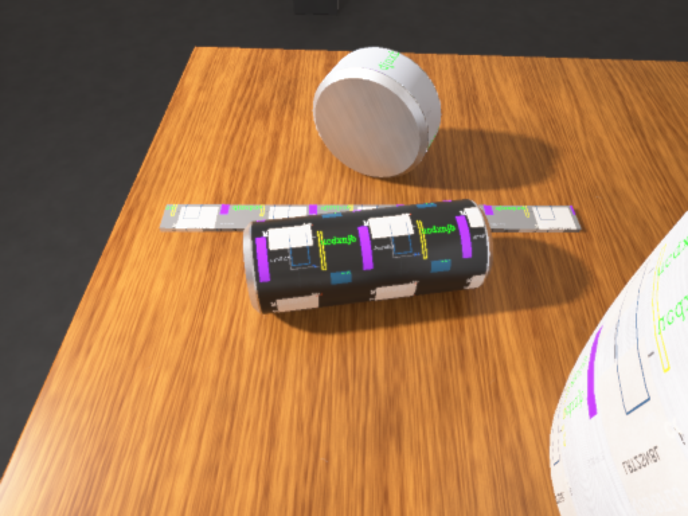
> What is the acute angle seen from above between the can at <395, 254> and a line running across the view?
around 9°
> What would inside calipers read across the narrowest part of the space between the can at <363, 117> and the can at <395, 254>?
around 1.7 inches
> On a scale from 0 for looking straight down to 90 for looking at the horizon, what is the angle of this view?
around 37°
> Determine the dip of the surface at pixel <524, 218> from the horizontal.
around 0°
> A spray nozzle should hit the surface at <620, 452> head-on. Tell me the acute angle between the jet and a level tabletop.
around 4°
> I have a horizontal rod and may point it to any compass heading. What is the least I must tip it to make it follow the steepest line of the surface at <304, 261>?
around 35°
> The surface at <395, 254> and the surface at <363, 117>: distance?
around 4.3 inches
